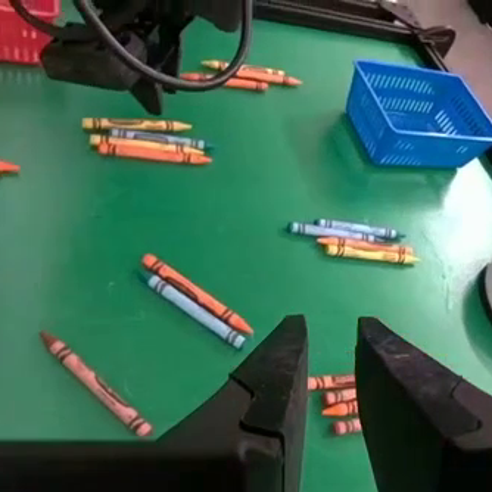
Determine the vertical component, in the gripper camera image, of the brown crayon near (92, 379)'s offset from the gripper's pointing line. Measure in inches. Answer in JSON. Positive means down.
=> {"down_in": 4.3}
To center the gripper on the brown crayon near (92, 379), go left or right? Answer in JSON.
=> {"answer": "left"}
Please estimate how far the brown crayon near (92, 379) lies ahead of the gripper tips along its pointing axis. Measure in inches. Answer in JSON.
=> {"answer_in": 5.6}
